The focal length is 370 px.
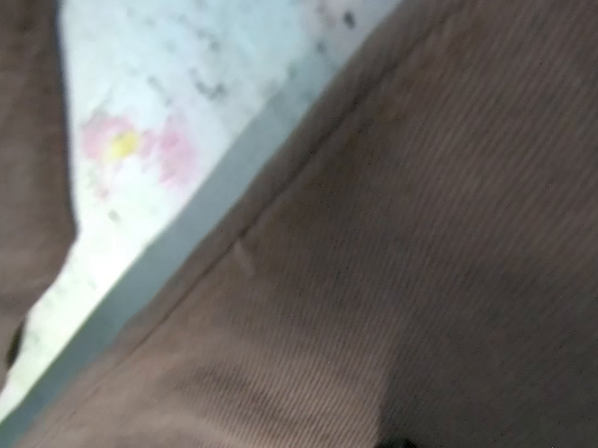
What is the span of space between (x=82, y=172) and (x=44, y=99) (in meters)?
0.016

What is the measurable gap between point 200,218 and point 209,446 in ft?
0.208

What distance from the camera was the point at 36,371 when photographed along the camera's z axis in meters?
0.143

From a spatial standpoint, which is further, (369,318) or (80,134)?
(80,134)

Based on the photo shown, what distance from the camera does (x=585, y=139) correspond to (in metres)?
0.055

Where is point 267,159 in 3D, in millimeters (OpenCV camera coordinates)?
(-5, -13, 85)

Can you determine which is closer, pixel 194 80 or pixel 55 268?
pixel 194 80

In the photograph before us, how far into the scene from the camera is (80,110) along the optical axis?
0.320 feet

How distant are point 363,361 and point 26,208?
8.7 centimetres

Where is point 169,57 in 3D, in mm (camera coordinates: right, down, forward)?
(-24, -31, 85)

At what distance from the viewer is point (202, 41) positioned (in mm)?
81

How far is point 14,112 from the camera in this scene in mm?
97

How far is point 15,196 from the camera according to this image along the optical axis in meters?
0.105

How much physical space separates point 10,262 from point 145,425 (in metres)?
0.055

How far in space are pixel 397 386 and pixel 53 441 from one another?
4.88 inches

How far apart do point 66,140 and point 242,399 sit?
2.77 inches

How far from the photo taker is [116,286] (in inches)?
4.53

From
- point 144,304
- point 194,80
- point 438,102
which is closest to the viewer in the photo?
point 438,102

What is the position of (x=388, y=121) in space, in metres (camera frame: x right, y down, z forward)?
(0.017, -0.017, 0.067)

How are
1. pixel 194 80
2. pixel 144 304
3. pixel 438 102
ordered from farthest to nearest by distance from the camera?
pixel 144 304 → pixel 194 80 → pixel 438 102

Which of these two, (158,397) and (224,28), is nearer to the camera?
(224,28)

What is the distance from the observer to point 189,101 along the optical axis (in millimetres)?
87

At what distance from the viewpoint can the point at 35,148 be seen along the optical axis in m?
0.101
